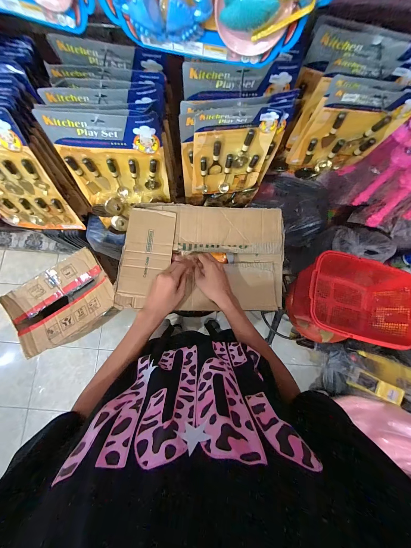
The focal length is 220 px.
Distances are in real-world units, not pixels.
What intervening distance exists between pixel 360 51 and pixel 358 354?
4.434ft

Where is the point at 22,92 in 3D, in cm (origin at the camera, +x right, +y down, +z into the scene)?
(-44.7, -44.5, 49.9)

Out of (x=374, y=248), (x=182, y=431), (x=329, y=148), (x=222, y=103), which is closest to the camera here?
(x=182, y=431)

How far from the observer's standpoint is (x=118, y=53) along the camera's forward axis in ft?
1.62

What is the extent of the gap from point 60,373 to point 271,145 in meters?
1.83

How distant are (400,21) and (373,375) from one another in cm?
137.6

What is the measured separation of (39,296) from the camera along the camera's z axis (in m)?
0.99

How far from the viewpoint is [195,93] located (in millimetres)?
542

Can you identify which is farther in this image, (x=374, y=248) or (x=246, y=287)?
(x=374, y=248)

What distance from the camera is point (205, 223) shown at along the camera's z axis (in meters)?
0.65

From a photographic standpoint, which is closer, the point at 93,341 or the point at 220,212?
the point at 220,212

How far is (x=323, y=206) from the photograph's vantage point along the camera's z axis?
1.17 metres

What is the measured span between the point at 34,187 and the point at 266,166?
73.5cm

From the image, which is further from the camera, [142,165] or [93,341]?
[93,341]

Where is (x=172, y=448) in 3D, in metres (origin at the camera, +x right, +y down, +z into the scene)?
(-0.034, 0.175, 0.225)

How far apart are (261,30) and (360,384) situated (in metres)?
1.52

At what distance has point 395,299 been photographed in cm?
90.1

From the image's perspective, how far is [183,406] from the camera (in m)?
0.31

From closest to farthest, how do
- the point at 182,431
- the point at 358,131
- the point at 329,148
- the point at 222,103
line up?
the point at 182,431, the point at 222,103, the point at 358,131, the point at 329,148

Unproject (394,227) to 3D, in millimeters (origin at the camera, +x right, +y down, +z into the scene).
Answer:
(940, -237, 1117)

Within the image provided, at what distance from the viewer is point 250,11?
240mm

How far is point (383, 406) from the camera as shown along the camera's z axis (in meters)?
1.17

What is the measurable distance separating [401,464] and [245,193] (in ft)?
4.88
